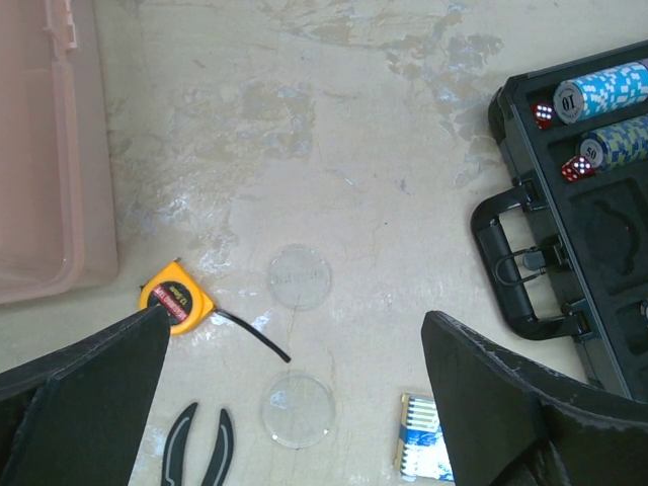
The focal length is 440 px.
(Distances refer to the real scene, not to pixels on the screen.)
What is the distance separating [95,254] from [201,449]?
19.5cm

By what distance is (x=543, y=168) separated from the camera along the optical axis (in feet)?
1.28

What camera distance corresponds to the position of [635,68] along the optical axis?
1.297 ft

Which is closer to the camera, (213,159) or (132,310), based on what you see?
(132,310)

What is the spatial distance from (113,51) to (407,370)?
0.43 meters

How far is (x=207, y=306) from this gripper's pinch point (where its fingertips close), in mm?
261

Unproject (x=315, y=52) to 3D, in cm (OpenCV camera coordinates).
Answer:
(-0.9, -19.8, 45.2)

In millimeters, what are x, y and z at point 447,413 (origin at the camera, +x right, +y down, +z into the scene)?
(34, 48, 122)

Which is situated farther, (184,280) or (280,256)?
(280,256)

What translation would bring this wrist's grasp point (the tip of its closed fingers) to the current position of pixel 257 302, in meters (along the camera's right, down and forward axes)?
(-0.052, 0.030, 0.261)

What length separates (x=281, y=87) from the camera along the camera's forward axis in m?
0.44

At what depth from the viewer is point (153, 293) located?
38.4 centimetres

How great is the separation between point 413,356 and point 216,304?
0.19 metres

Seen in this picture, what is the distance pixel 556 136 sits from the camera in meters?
0.40

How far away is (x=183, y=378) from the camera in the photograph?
1.292 feet

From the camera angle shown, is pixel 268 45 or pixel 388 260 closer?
pixel 388 260

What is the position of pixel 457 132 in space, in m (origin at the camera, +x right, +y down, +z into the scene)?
(0.136, -0.113, 0.449)

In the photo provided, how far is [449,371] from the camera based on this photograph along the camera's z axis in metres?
0.12

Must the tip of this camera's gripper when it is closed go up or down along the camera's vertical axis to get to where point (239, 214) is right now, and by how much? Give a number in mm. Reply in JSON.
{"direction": "up", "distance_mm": 53}

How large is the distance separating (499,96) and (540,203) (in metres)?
0.11

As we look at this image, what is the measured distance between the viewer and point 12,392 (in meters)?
0.07

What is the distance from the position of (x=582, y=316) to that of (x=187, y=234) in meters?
0.36

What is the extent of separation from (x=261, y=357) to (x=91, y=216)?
18.9 centimetres

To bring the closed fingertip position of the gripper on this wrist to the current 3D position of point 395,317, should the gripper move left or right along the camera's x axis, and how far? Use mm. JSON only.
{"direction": "right", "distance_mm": 77}

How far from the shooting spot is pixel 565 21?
0.48 metres
